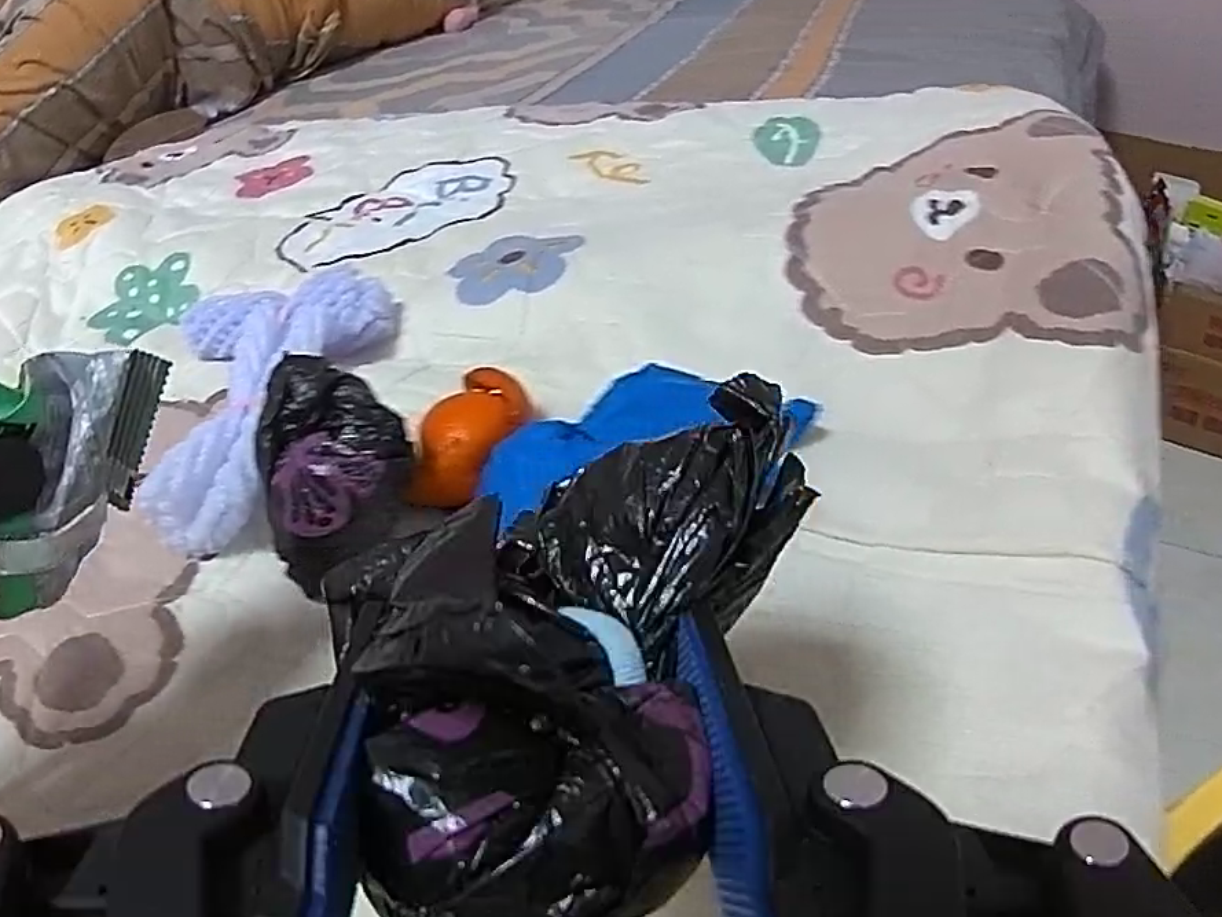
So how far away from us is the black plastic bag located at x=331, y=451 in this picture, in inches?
About 11.3 in.
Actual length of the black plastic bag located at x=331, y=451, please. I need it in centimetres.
Around 8.3 cm long.
